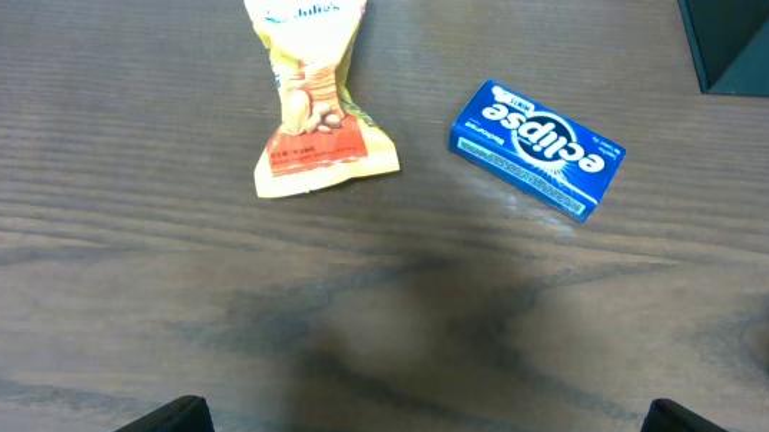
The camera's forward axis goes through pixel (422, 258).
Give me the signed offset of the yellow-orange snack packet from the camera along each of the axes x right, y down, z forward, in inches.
(-1.7, -2.0, 8.3)
